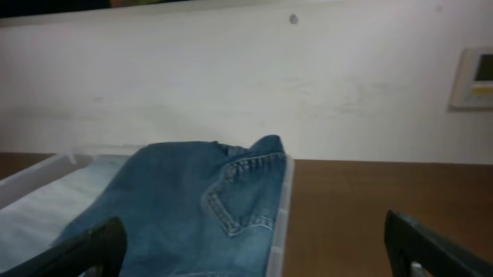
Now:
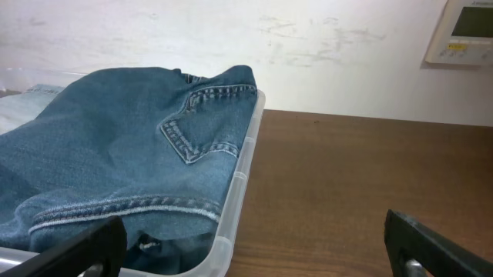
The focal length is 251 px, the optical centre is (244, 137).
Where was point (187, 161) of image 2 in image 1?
[230, 233]
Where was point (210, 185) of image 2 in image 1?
[252, 261]
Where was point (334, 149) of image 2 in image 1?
[367, 200]
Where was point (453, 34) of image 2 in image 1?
[475, 79]
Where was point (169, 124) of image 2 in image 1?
[211, 196]
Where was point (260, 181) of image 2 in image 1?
[295, 239]
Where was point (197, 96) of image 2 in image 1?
[234, 167]
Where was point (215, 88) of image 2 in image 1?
[249, 160]
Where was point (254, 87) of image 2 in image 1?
[283, 154]
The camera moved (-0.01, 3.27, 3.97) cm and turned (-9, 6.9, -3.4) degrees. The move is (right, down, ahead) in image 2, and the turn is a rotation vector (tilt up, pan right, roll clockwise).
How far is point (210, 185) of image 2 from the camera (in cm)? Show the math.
Match in image 1: (252, 261)
Lens distortion: small
Without the rotation = (252, 261) rotated by (9, -6.9, 3.4) degrees = (216, 215)
Parallax in y = 215 - 185 = 30 px
Pixels from centre = 215 - 137 = 78 px
Depth = (focal length * move down - pixels from centre * move ahead) / parallax = (251 * 3.27 - 78 * 3.97) / 30 = (820.77 - 309.66) / 30 = 511.11 / 30 = 17.0 cm
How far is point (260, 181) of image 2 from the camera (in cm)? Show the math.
Match in image 1: (295, 239)
Lens distortion: small
Without the rotation = (295, 239) rotated by (9, -6.9, 3.4) degrees = (258, 196)
Parallax in y = 196 - 181 = 15 px
Pixels from centre = 196 - 137 = 59 px
Depth = (focal length * move down - pixels from centre * move ahead) / parallax = (251 * 3.27 - 59 * 3.97) / 15 = (820.77 - 234.23) / 15 = 586.54 / 15 = 39.1 cm
